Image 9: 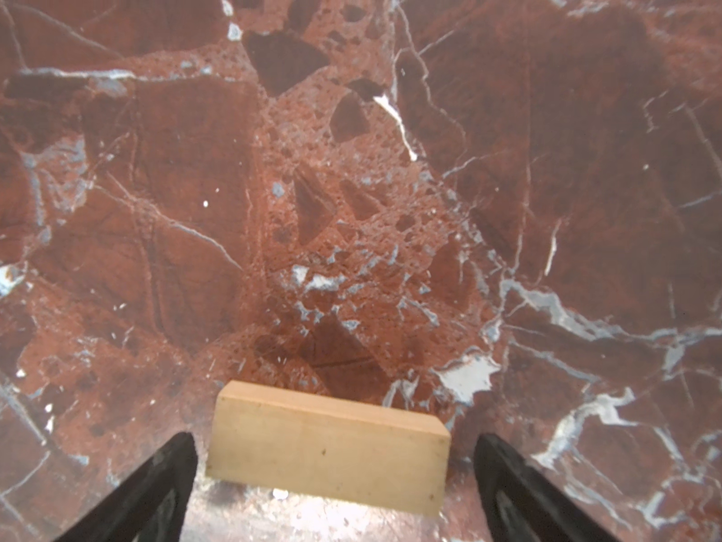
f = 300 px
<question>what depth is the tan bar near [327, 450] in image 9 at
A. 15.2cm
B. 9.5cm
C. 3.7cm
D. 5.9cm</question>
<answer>B</answer>
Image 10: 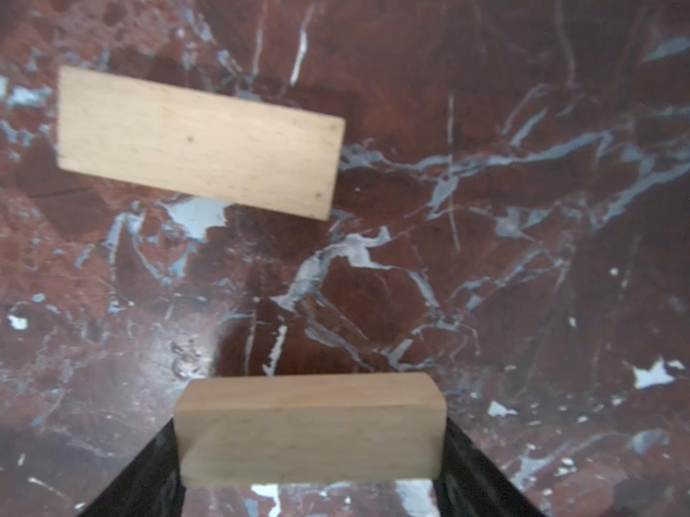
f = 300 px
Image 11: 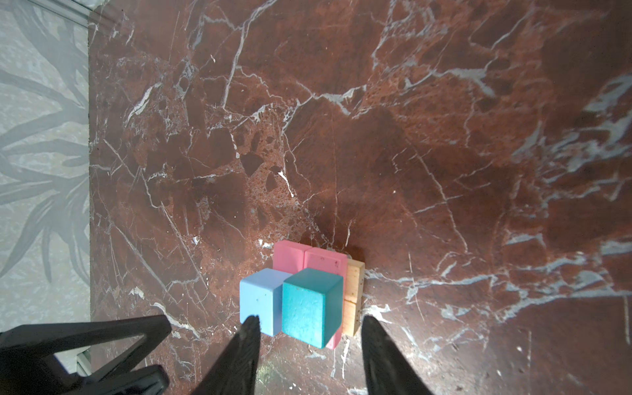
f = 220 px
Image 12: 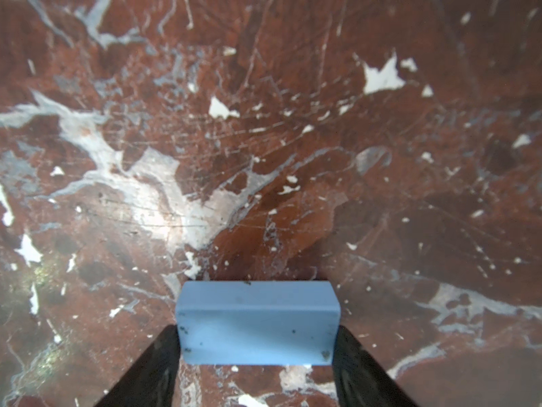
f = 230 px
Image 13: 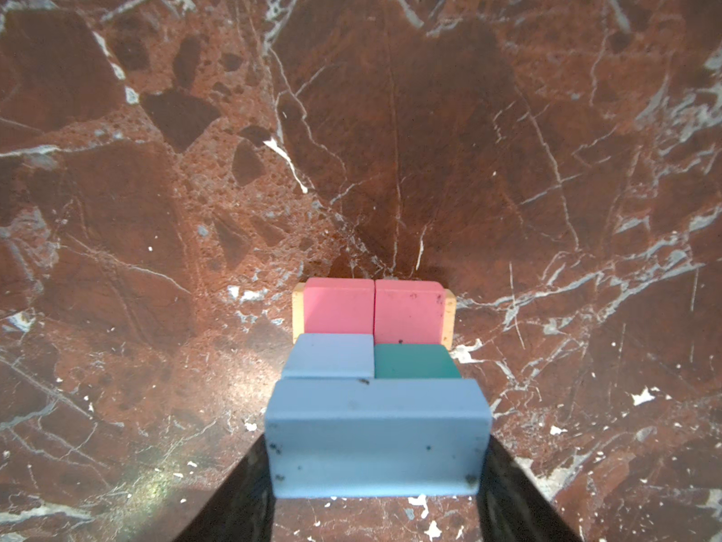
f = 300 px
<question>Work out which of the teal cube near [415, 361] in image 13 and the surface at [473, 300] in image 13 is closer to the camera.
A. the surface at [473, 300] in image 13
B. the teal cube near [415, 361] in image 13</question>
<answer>B</answer>
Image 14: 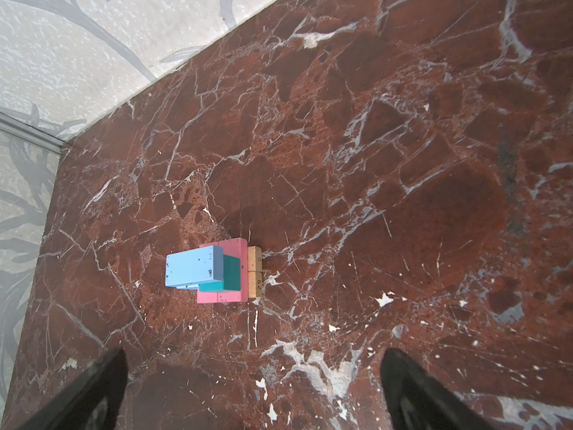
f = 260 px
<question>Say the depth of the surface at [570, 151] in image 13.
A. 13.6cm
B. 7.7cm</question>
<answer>A</answer>
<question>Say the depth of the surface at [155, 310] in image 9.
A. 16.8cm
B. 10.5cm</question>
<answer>B</answer>
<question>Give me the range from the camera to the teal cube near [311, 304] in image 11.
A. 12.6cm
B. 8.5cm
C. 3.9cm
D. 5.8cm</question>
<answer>A</answer>
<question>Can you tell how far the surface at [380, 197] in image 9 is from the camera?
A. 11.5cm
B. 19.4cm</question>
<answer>A</answer>
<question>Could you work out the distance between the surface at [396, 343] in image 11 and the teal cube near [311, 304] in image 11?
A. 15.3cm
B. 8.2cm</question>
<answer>B</answer>
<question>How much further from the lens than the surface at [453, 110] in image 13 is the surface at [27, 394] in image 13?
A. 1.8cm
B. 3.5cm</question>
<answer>B</answer>
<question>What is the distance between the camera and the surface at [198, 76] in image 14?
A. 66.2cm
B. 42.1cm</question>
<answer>B</answer>
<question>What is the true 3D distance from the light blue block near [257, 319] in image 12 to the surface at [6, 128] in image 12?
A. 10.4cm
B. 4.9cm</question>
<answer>A</answer>
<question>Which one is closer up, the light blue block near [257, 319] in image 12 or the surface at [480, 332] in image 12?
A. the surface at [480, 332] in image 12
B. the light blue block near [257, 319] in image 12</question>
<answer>B</answer>
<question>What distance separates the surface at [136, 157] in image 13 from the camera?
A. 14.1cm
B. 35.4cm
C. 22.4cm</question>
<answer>A</answer>
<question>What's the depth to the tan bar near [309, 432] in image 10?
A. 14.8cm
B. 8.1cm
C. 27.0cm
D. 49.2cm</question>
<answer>B</answer>
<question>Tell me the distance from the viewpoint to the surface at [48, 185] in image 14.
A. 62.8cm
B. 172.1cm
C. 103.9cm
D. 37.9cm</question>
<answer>A</answer>
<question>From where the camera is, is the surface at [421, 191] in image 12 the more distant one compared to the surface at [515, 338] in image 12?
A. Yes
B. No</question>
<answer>B</answer>
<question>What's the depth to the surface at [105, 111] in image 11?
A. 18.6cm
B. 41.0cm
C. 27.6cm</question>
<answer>B</answer>
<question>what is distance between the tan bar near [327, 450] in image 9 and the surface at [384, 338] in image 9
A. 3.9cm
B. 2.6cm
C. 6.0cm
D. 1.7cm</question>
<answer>A</answer>
